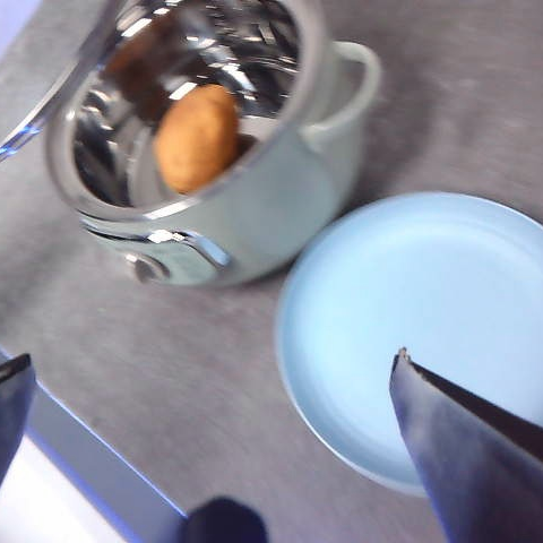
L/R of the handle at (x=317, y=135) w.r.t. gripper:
right
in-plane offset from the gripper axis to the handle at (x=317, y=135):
6.5 centimeters right and 3.5 centimeters up
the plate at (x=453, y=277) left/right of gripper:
right
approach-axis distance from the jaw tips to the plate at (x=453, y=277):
22.0 centimeters
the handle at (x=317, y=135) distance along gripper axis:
21.6 centimeters
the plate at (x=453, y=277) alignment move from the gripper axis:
16.9 centimeters right and 6.4 centimeters down
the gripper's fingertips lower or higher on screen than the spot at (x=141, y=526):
higher
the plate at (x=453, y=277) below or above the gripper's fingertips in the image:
above
